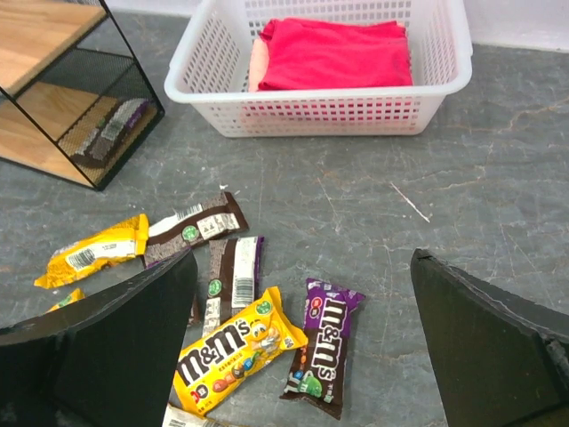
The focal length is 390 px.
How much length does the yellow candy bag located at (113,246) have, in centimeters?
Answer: It comes to about 12.8 cm.
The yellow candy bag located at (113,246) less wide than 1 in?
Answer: no
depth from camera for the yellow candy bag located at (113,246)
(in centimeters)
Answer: Looks like 42.2 cm.
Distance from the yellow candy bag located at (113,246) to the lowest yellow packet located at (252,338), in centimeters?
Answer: Somewhere around 19.4 cm.
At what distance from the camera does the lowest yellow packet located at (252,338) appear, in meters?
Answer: About 0.352 m from the camera.
